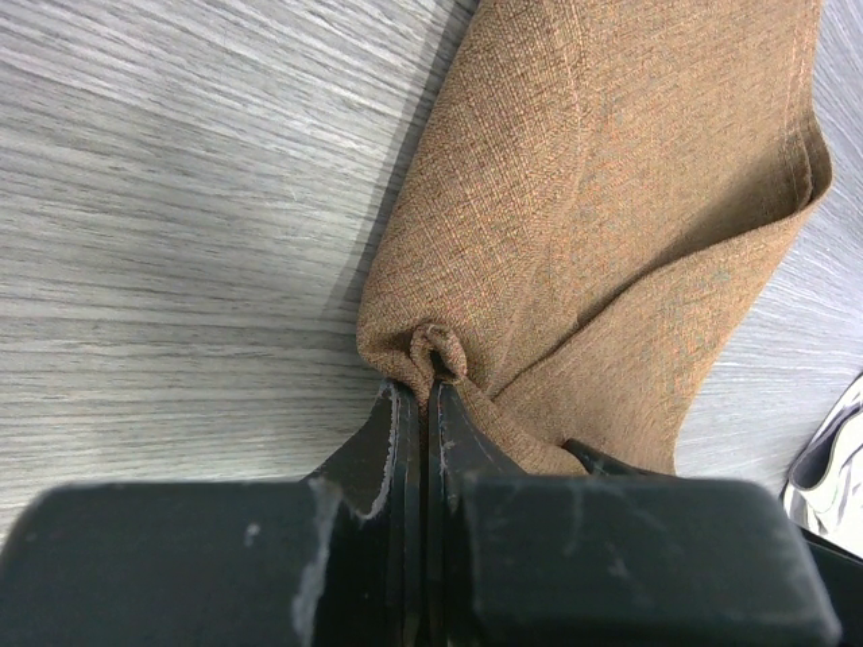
I want to know the distance between the gripper fingertips and the tan-brown cloth napkin at pixel (618,171).
Answer:
Around 10.7 centimeters, I'd say.
